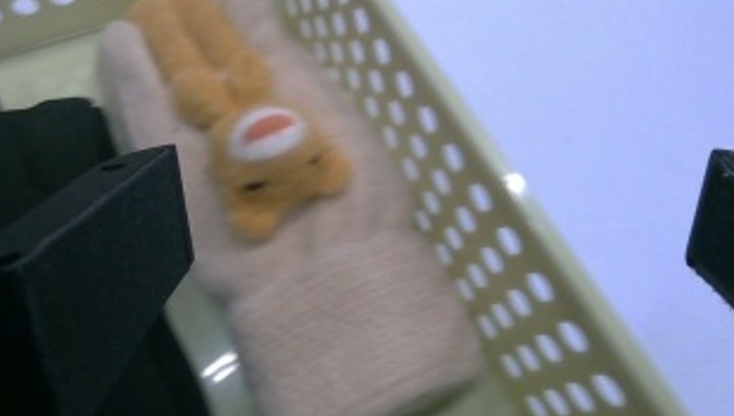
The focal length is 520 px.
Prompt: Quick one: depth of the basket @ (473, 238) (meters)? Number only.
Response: 0.163

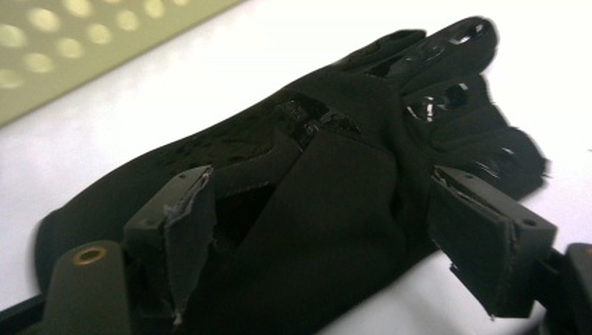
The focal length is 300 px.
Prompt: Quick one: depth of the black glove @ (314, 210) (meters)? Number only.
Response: 0.105

